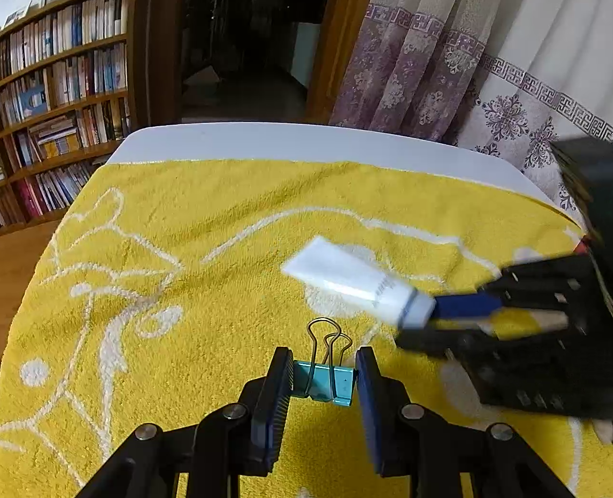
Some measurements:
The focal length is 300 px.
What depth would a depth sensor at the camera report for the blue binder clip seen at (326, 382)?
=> 0.109 m
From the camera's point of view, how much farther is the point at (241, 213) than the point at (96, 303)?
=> 0.088 m
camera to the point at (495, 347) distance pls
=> 0.108 m
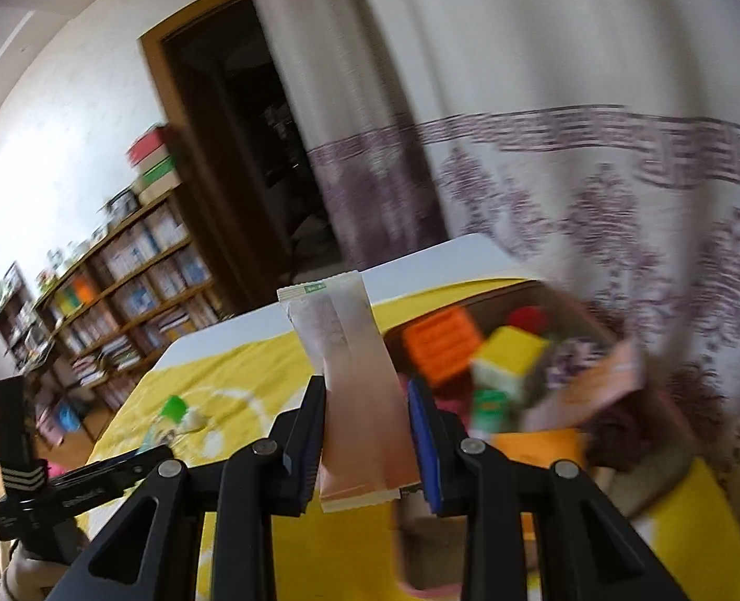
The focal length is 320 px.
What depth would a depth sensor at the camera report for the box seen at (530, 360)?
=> 0.213 m
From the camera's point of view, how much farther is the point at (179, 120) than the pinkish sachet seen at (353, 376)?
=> 1.147 m
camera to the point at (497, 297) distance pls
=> 0.306 m
